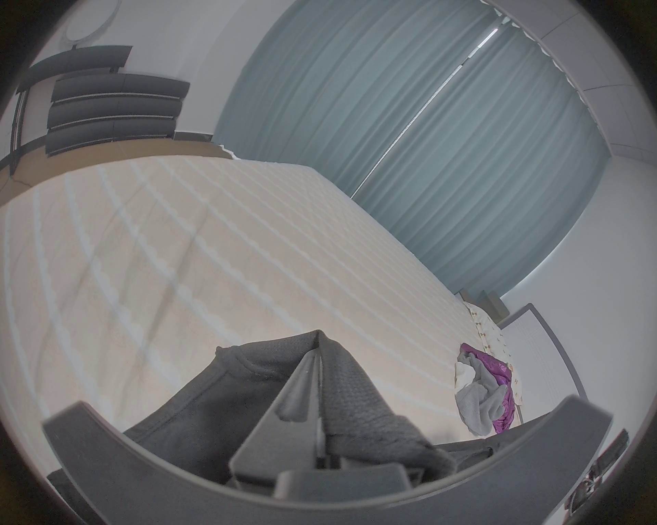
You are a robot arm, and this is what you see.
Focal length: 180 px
**Which is nearest the camera out of the point at (x=441, y=205) and the point at (x=280, y=160)?
a. the point at (x=280, y=160) b. the point at (x=441, y=205)**
b

**Which one is closer up, the point at (x=357, y=133) or the point at (x=181, y=298)?
a. the point at (x=357, y=133) b. the point at (x=181, y=298)**
b

**Looking at this photo, is the point at (x=179, y=325) or the point at (x=480, y=223) farther from where the picture was taken?
a. the point at (x=179, y=325) b. the point at (x=480, y=223)**
b

**How much distance separates the camera from the point at (x=446, y=233)?
a. 124.1 cm b. 200.0 cm c. 76.9 cm**
a

